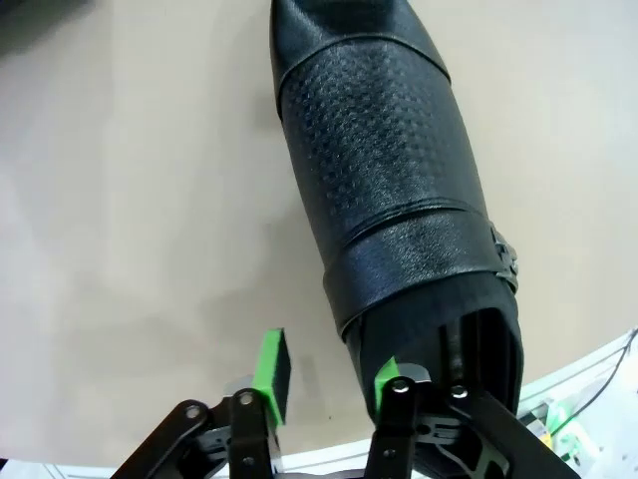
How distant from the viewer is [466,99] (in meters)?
0.178

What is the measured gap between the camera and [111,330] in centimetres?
19.6

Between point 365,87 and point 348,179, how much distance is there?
0.037 metres

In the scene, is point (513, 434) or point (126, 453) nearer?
point (513, 434)

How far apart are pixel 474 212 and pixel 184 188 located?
0.139 meters

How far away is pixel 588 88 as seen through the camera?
0.180 m

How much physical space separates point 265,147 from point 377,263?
9.6 centimetres

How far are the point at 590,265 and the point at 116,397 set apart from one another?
1.166ft

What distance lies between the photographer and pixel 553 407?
426 mm

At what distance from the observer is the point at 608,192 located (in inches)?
7.94

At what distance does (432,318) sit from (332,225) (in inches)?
1.89

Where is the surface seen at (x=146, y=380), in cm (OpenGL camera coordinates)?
(-11.5, -8.8, -20.7)

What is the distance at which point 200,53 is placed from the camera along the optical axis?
0.160m

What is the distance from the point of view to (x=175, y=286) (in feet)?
0.630

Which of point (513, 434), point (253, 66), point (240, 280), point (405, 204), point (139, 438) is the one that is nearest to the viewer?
point (513, 434)

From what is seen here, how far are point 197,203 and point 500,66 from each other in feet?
0.616

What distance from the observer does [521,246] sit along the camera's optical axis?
205 mm

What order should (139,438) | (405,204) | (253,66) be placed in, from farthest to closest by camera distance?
1. (139,438)
2. (253,66)
3. (405,204)

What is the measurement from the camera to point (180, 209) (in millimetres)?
181

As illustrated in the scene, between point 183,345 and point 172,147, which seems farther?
point 183,345

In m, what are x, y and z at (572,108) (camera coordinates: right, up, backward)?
(0.165, 0.090, -0.184)

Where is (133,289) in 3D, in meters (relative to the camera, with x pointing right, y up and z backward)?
(-0.109, -0.026, -0.190)

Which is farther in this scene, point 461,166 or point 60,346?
point 60,346
